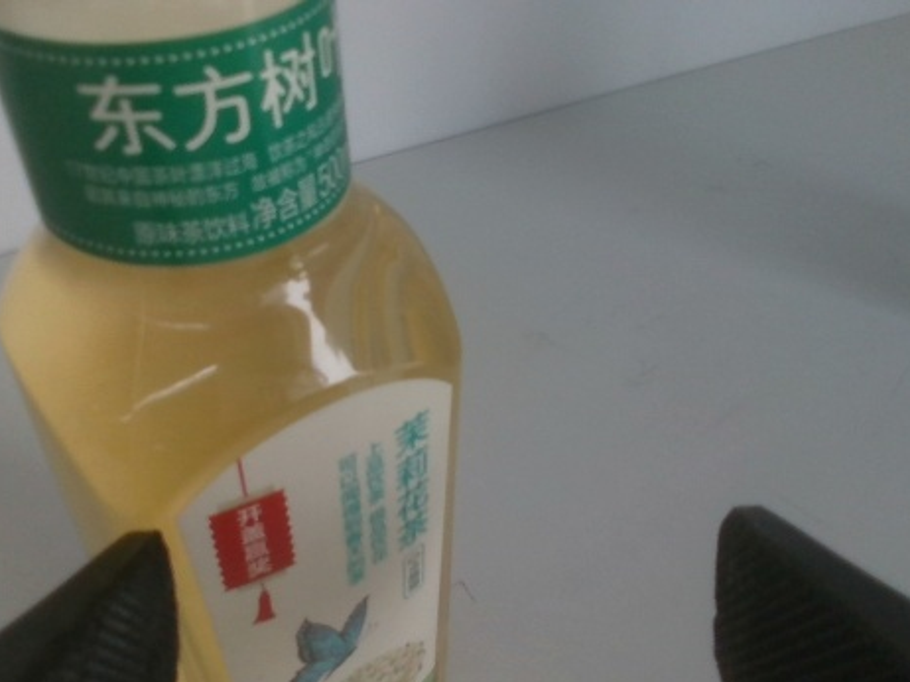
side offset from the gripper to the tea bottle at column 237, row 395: 0.032 meters left
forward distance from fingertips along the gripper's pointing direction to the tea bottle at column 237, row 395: 0.021 meters
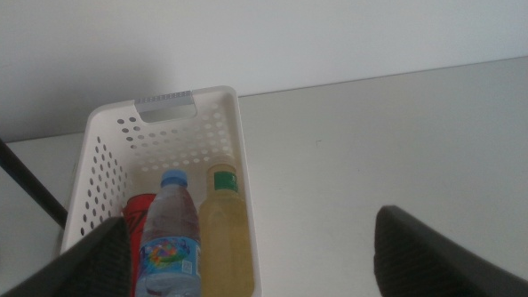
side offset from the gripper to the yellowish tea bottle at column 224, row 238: 0.025 meters left
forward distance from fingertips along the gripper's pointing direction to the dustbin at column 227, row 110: 0.382 meters
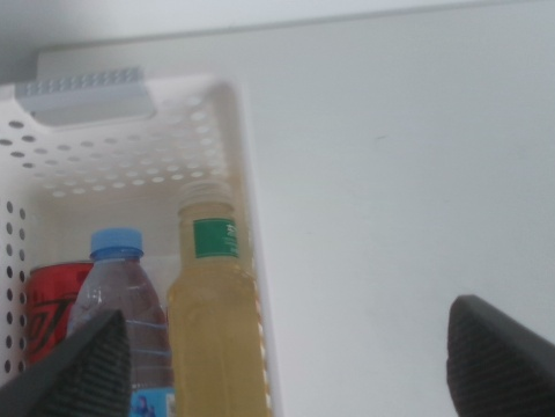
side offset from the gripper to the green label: 0.044 meters left
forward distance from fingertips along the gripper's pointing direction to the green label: 0.212 meters
